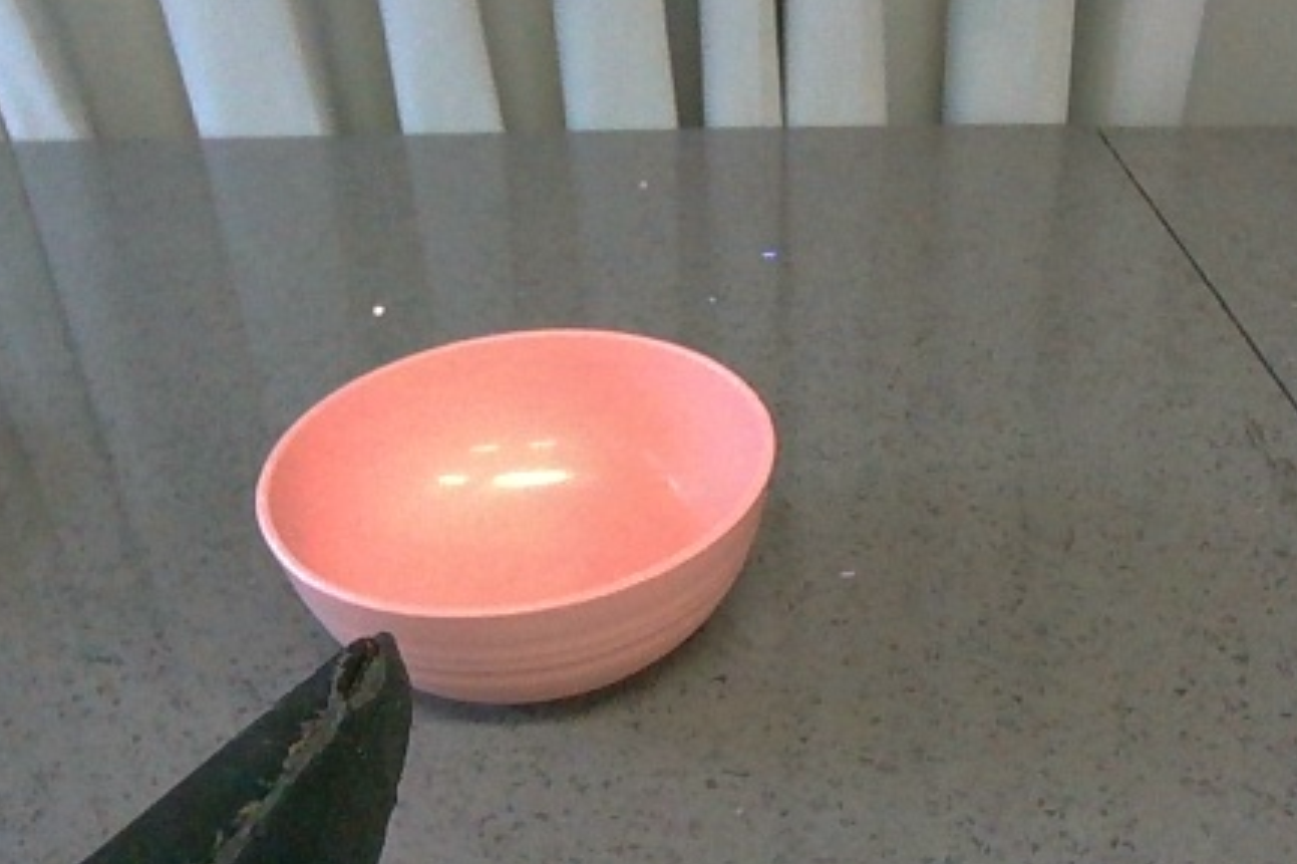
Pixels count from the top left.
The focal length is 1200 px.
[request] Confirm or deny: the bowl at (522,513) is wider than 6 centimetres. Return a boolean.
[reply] true
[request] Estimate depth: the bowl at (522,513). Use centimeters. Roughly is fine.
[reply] 38 centimetres
